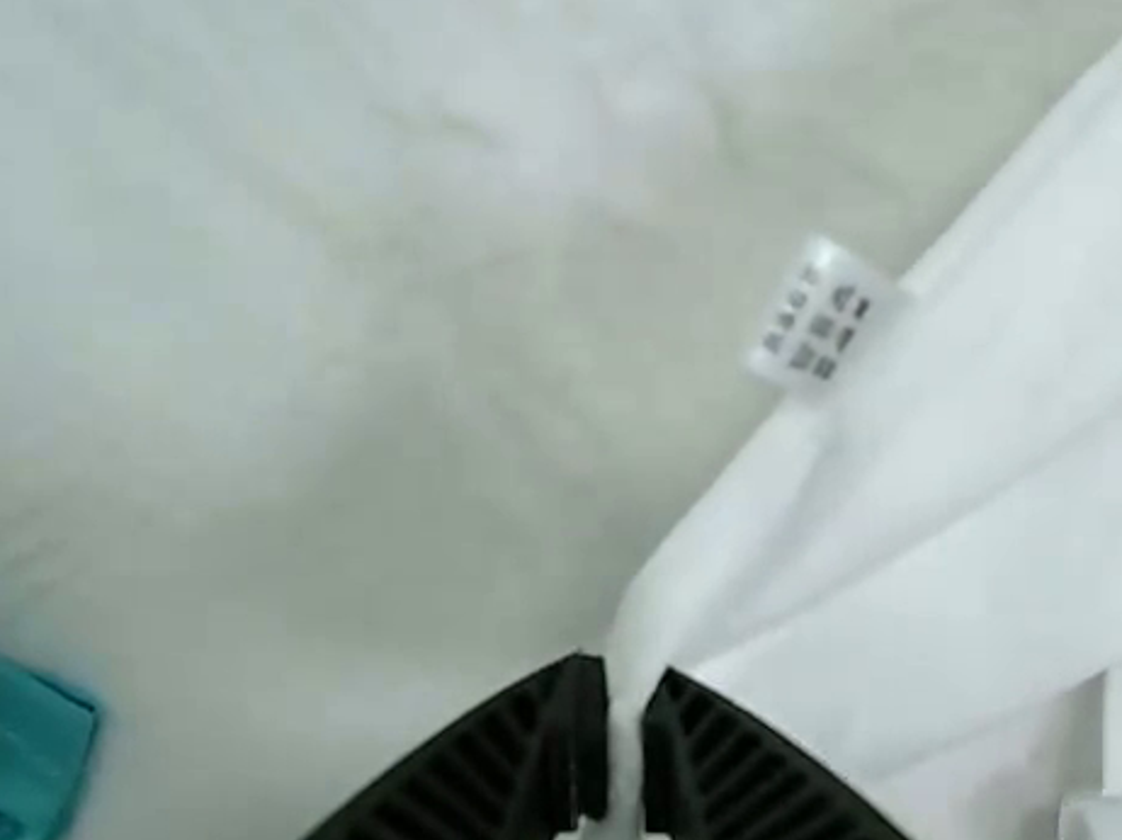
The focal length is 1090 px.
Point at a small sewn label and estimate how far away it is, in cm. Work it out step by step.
Location: (834, 304)
Endpoints: (787, 387), (864, 260)
Size in the image = sqrt((864 - 787)^2 + (387 - 260)^2) = 149 px
True size ≈ 2.0 cm
Depth = focal length * true size / size in the image = 1090 * 2.0 / 149 = 14.6 cm
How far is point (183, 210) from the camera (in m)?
0.15
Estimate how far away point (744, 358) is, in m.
0.16
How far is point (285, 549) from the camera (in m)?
0.17
